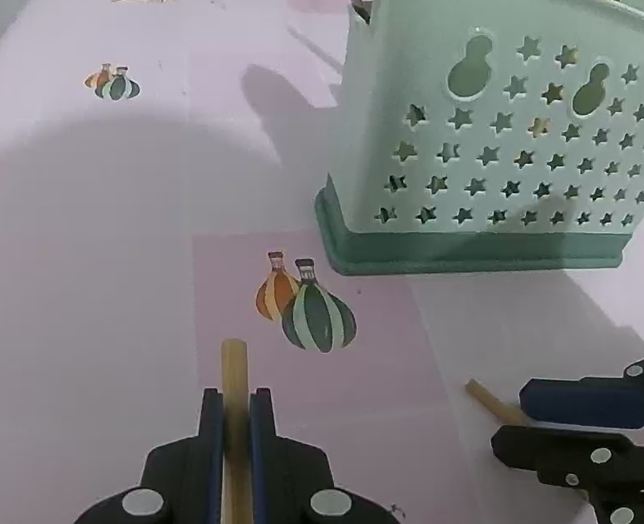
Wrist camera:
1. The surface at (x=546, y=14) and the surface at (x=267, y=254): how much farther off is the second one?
0.08 m.
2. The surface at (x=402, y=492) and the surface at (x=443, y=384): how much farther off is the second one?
0.03 m.
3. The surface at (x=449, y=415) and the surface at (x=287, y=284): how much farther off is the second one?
0.03 m.
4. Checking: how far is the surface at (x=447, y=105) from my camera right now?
0.18 m.
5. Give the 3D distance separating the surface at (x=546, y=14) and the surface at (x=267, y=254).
0.16 m.
